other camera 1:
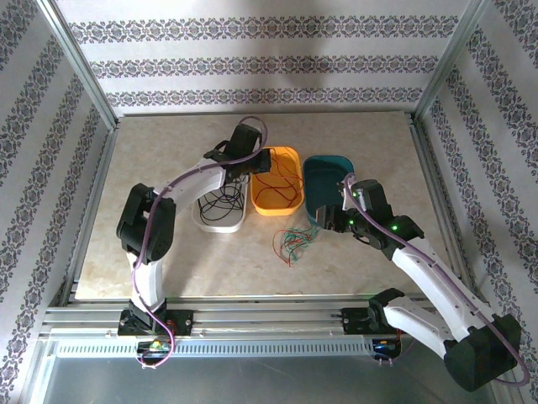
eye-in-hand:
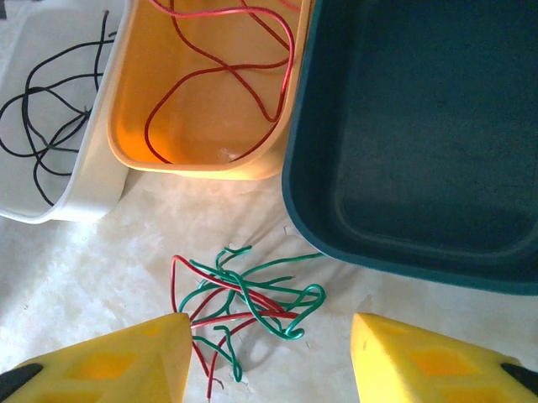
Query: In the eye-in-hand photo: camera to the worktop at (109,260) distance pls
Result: 32.4 centimetres
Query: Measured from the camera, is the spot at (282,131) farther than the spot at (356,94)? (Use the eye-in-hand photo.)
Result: no
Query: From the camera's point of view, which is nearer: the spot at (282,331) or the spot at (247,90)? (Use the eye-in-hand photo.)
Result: the spot at (282,331)
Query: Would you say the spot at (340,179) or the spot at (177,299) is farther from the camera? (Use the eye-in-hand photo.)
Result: the spot at (177,299)
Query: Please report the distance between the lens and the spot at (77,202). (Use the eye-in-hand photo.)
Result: 28.4 centimetres
